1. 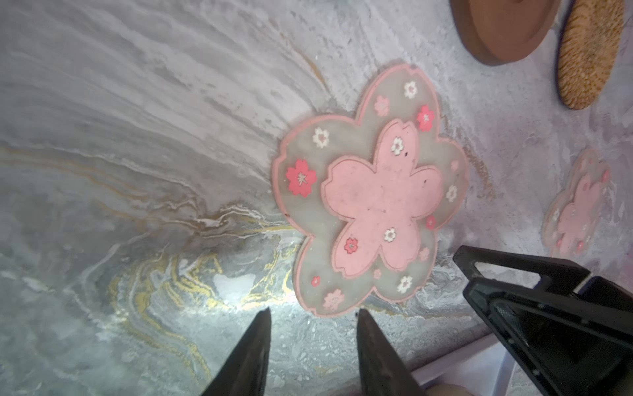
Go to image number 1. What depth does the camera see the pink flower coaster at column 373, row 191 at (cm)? approx. 14.3 centimeters
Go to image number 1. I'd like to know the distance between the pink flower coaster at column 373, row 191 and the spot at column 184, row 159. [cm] approx. 10.6 centimeters
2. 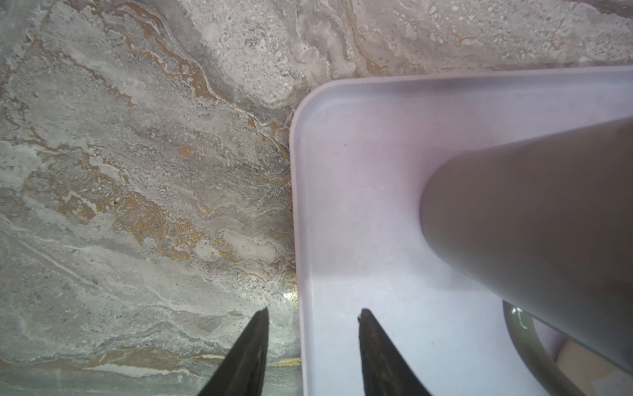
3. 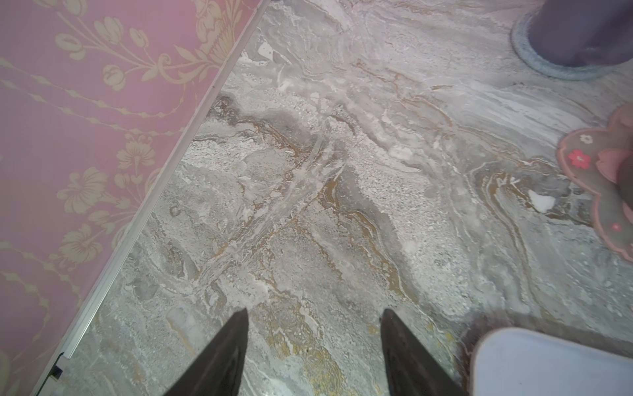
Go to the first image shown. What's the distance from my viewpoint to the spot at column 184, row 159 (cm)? approx. 9.8 centimeters
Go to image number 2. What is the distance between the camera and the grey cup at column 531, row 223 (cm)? approx. 7.6 centimeters
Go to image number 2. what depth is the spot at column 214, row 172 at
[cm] approx. 15.2 centimeters
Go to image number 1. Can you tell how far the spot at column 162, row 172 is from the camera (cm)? approx. 9.5 centimeters
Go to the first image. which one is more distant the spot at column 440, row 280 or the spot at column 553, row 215 the spot at column 553, row 215
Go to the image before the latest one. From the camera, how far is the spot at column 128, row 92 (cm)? approx. 14.9 centimeters
